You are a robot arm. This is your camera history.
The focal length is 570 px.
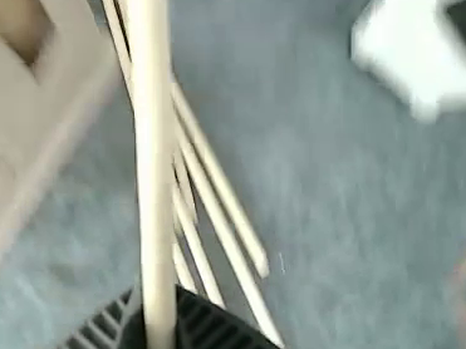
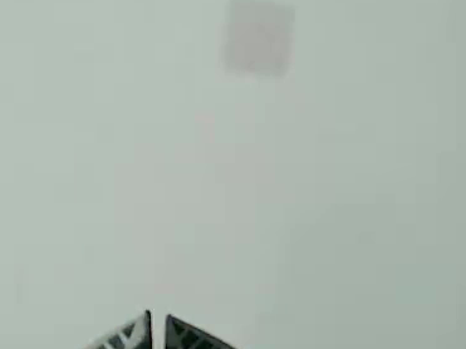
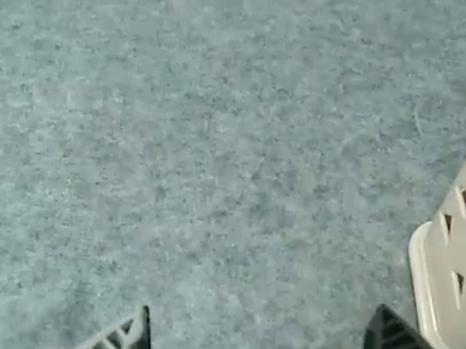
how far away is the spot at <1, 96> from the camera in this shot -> 28.9 centimetres
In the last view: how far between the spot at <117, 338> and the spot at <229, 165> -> 16.1 centimetres
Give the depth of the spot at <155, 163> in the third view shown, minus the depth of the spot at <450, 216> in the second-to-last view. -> -29.9 centimetres
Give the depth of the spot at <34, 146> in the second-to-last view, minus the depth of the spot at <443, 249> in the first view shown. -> 15.1 centimetres
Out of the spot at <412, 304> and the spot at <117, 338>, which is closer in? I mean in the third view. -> the spot at <117, 338>
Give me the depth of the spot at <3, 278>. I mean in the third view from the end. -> 28.7 centimetres
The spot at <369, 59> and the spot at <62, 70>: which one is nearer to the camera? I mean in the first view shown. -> the spot at <62, 70>
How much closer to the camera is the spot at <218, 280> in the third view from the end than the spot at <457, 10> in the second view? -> 25.2 centimetres
